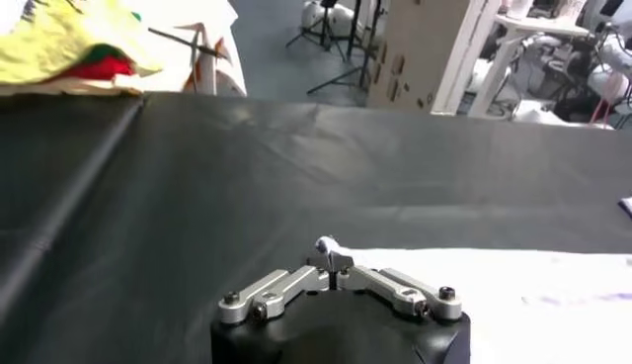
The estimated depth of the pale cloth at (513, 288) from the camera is 24 cm.
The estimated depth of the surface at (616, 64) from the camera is 140 cm.
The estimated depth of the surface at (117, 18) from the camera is 41 cm.
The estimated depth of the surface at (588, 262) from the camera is 27 cm.
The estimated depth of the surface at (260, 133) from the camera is 36 cm.
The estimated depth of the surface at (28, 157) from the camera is 28 cm.
